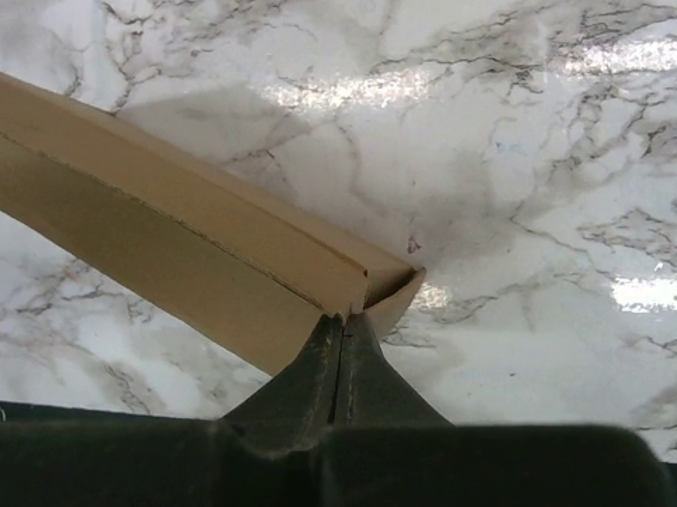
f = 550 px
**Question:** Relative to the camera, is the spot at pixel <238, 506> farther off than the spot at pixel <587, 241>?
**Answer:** no

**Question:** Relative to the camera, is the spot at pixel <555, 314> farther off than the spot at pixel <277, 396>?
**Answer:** yes

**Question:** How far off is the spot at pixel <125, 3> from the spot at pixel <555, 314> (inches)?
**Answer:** 11.0

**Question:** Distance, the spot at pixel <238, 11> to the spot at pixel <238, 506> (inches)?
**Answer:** 11.2

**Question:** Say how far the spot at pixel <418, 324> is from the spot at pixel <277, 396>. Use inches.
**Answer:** 8.0

